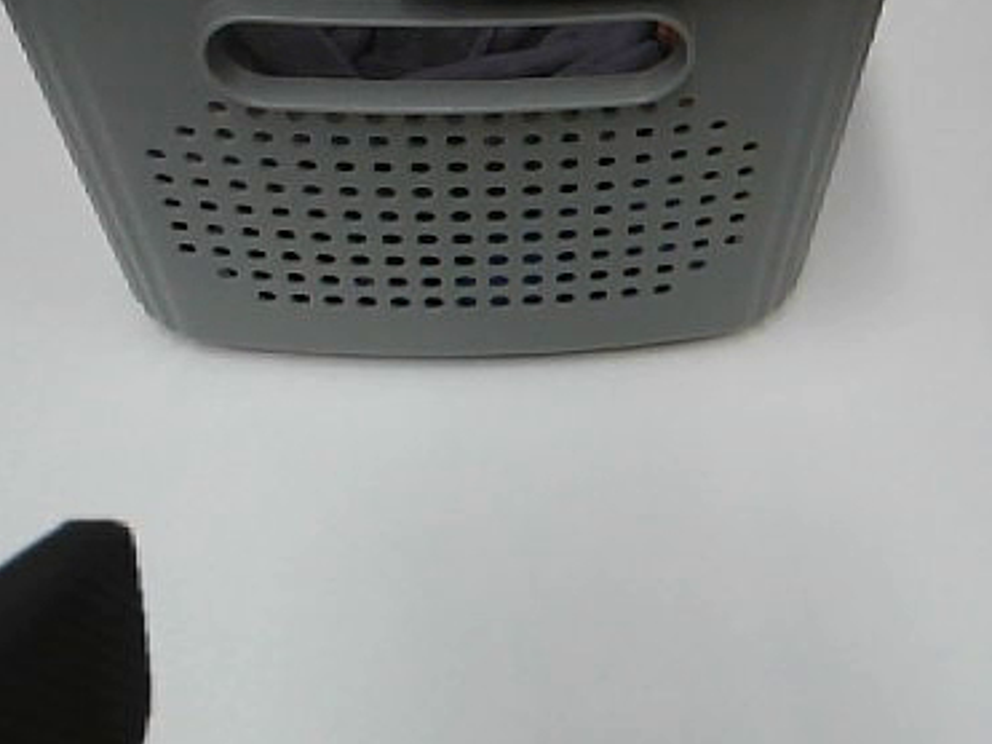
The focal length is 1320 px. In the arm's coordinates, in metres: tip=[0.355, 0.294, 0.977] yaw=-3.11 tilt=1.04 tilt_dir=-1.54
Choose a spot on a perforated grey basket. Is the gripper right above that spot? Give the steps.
Perforated grey basket: at (458, 188)
Spot straight below the gripper: below the picture
Gap right in the picture ~ -0.032 m
Gap up in the picture ~ 0.195 m
Picture right, in the arm's axes = (cos(yaw), sin(yaw)) = (cos(-3.11), sin(-3.11)) = (-1.000, -0.032)
Picture up, in the arm's axes = (-sin(yaw), cos(yaw)) = (0.032, -1.000)
Move = gap right * picture right + gap up * picture up = -0.032 * (-1.000, -0.032) + 0.195 * (0.032, -1.000) = (0.038, -0.194) m
New position = tip + move = (0.355, 0.294) + (0.038, -0.194) = (0.393, 0.100) m
Distance to move = sqrt(0.038**2 + (-0.194)**2) = 0.198 m
Lined up (within 0.02 m)? 0.198 >= 0.02, so no
